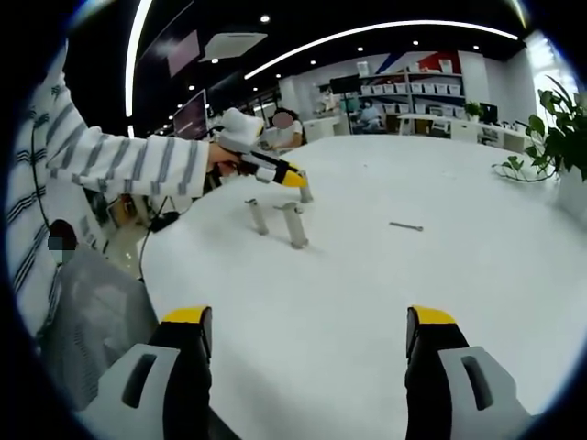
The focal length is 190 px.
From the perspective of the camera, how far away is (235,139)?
29.3 centimetres

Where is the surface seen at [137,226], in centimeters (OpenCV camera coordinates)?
(-358.3, 7.3, 306.0)

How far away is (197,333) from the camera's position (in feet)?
0.245

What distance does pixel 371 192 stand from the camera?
379mm

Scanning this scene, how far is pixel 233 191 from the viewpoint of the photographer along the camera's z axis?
0.588 metres

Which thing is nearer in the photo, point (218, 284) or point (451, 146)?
point (218, 284)

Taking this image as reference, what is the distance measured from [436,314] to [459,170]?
0.513 metres

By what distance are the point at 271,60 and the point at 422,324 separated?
18.457 ft

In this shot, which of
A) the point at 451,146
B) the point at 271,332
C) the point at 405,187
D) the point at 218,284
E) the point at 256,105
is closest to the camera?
the point at 271,332

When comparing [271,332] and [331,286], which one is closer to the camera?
[271,332]

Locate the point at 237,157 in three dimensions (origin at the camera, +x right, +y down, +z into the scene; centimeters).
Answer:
(-11.8, -11.9, 32.0)

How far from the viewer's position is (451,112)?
3.086 metres

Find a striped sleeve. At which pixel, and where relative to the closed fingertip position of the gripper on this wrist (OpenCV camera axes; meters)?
(138, 175), offset (-0.278, -0.142, 0.105)

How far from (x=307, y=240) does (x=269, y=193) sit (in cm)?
25.0

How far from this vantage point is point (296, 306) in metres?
0.192

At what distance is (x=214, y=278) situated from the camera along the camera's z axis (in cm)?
25.6

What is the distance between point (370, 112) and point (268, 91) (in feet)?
10.464

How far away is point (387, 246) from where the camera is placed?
0.238 meters
